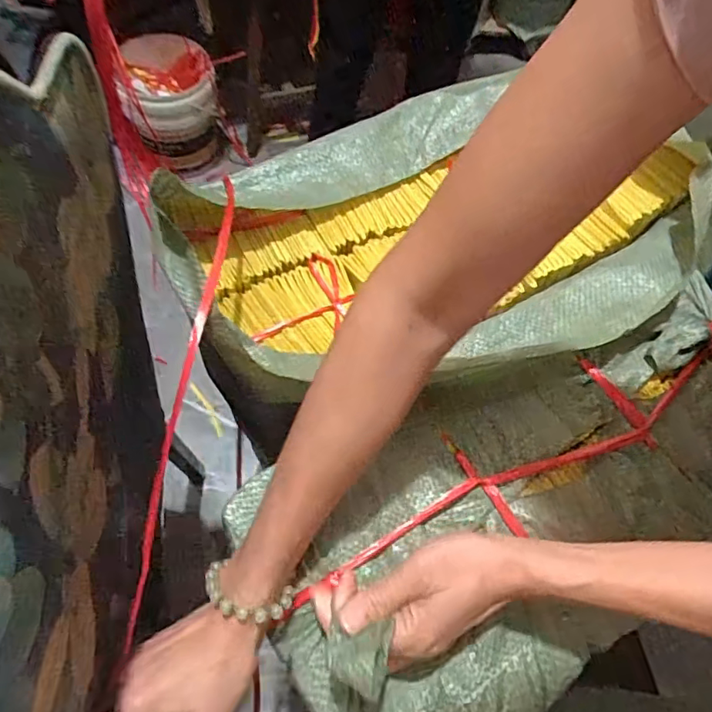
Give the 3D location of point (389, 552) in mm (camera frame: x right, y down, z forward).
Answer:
(24, 142, 386)

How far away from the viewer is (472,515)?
15.87 inches

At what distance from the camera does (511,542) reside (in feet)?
1.081

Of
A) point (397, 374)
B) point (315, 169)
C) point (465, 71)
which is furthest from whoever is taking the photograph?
point (465, 71)

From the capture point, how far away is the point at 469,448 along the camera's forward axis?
0.426 metres

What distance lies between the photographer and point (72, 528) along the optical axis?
0.872 ft

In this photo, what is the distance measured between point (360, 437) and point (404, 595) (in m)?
0.098

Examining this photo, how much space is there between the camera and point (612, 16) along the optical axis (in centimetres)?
20.6

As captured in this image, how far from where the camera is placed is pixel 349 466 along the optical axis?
1.052 ft

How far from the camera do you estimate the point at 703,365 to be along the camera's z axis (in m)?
0.465

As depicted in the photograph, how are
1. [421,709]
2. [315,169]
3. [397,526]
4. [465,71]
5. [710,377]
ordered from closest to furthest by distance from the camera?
1. [421,709]
2. [397,526]
3. [710,377]
4. [315,169]
5. [465,71]

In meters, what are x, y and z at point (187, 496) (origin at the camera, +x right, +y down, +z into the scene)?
(-0.350, 0.292, 1.113)

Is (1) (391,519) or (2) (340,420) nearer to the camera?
(2) (340,420)

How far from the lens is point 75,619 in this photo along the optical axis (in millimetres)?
271

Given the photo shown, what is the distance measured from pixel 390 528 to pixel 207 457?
0.828 metres

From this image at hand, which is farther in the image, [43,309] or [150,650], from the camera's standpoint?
[150,650]

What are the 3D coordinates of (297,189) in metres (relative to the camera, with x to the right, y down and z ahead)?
(-0.057, -0.163, 0.527)

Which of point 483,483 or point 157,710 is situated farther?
point 483,483

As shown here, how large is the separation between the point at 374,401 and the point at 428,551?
0.320 feet

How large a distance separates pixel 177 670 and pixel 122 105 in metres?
1.328

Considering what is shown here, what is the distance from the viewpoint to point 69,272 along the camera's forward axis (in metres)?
0.274

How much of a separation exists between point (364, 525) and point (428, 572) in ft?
0.280

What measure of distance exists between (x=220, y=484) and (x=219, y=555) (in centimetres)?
14.6
